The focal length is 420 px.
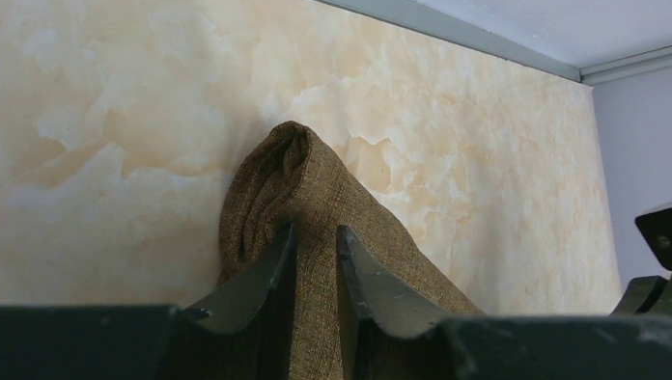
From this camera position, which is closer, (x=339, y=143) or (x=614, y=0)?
(x=339, y=143)

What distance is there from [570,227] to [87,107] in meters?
0.52

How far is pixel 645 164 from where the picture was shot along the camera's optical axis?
709mm

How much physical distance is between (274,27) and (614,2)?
40.3 cm

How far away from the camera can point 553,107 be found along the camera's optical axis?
1.633ft

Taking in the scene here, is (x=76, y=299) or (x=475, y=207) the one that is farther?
(x=475, y=207)

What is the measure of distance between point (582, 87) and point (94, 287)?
28.00 inches

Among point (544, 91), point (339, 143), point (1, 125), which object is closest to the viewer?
point (1, 125)

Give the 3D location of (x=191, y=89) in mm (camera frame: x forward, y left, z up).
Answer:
(140, 50, 35)

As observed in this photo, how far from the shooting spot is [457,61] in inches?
12.04

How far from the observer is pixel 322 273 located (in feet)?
0.49

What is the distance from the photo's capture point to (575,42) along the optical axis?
546 millimetres

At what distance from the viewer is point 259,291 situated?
0.09 meters

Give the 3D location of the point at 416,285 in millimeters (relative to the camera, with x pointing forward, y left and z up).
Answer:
(199, -38, -45)

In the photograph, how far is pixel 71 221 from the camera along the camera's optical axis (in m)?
0.11

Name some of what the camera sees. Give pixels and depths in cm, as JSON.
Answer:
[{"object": "case", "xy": [297, 165], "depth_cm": 14.7}]

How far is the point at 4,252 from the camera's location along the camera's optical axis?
0.316 ft

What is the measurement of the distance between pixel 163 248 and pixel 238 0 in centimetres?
9.8
